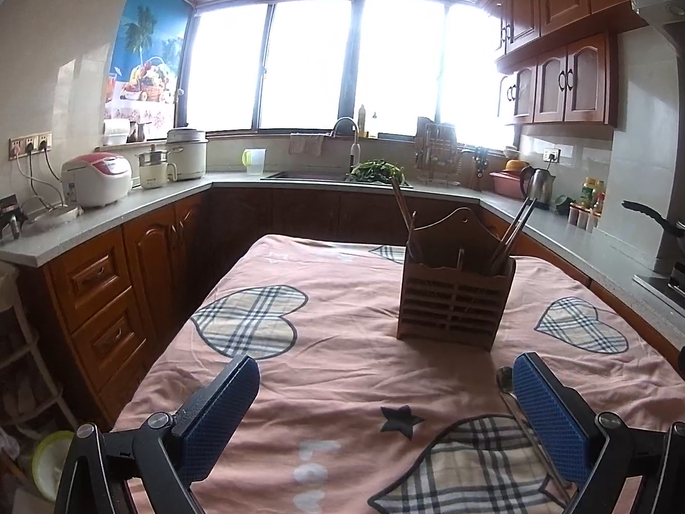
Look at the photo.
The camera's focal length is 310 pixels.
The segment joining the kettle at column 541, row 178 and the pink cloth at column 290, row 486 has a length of 175.8 cm.
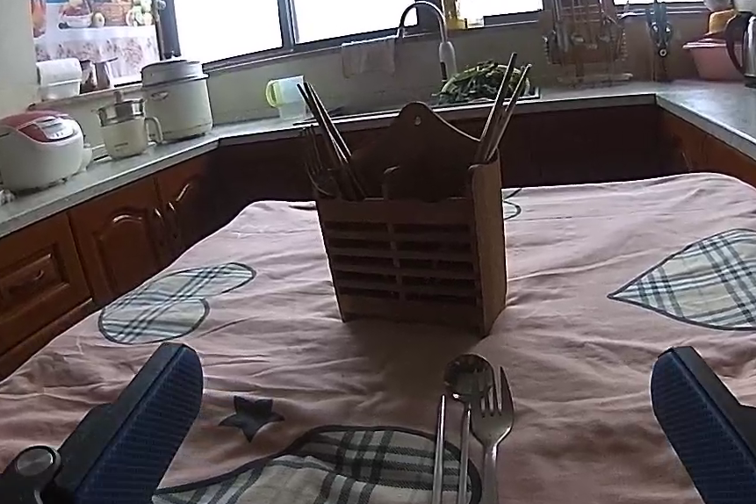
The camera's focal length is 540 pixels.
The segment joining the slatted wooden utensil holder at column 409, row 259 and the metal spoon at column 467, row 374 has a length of 12.0 cm.
